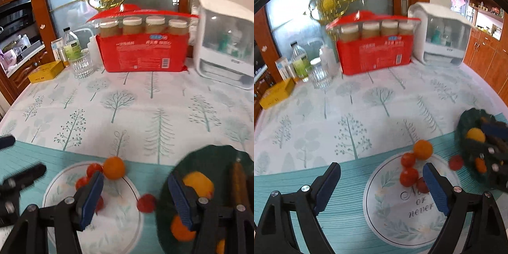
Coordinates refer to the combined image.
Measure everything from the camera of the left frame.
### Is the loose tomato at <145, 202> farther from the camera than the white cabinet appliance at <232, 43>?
No

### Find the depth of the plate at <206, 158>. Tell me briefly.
Roughly 216 mm.

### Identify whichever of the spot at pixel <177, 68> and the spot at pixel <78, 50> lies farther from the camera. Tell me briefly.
The spot at pixel <78, 50> is more distant.

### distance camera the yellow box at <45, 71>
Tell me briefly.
It's about 510 mm away.

